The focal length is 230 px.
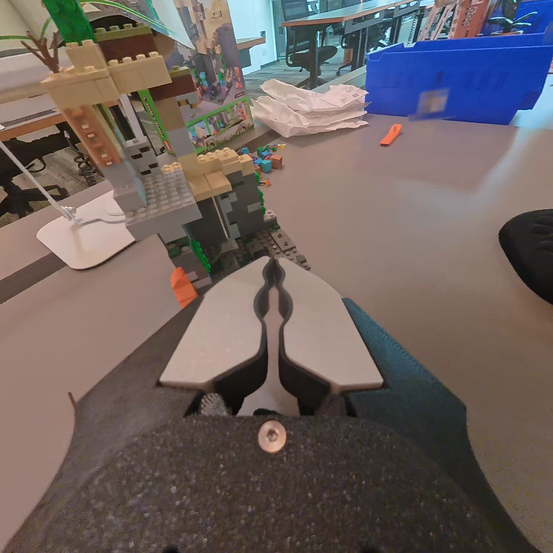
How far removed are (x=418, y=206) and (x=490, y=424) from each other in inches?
9.20

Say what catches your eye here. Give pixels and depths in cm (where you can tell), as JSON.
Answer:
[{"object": "dark base plate", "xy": [281, 239], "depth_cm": 26.4}, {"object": "blue bin", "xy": [448, 77]}]

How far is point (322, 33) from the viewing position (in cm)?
289.6

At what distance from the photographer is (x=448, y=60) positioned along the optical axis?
15.53 inches

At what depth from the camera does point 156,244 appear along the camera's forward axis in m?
0.294

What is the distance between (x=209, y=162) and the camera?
209mm

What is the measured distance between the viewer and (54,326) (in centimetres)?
22.6

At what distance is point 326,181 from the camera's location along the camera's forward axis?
35.0cm

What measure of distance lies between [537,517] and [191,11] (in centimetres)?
65.8

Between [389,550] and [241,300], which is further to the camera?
[241,300]

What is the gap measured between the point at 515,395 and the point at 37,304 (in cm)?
42.3

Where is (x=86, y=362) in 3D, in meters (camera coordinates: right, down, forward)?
(-0.161, 0.073, 0.197)

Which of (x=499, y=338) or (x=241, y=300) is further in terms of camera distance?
(x=499, y=338)

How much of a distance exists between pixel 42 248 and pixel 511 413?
509 mm

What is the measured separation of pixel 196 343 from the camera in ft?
0.242

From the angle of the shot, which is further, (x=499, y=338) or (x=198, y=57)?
(x=198, y=57)

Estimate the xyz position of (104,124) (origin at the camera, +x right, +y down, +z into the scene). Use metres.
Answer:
(-0.106, -0.093, 0.143)

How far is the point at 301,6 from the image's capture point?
2.861m
